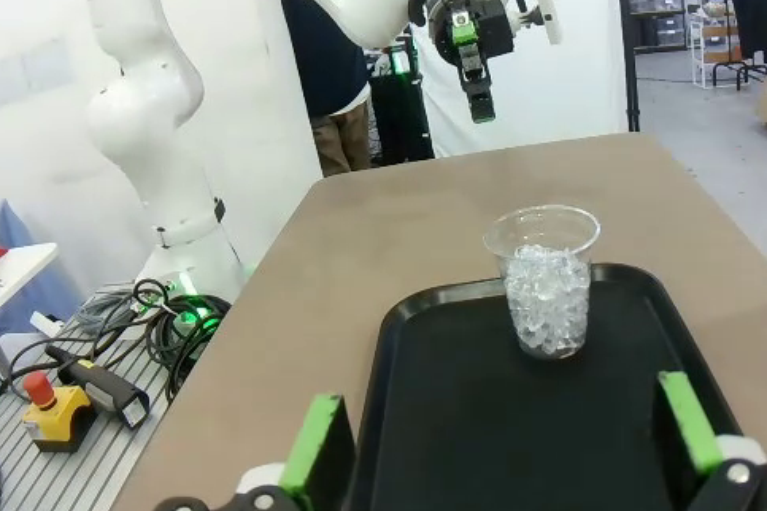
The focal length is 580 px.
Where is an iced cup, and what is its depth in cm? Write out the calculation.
Position in the image: (545, 283)
Edges: (502, 275), (590, 286)
Apparent span = √((590 - 502)² + (286 - 275)²) = 89 px
True span ≈ 7.0 cm
Distance from the camera = focal length × true span / apparent span = 580 × 7.0 / 89 = 45.6 cm
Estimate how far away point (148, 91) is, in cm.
71.6
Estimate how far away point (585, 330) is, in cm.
45.2
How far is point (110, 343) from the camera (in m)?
0.775
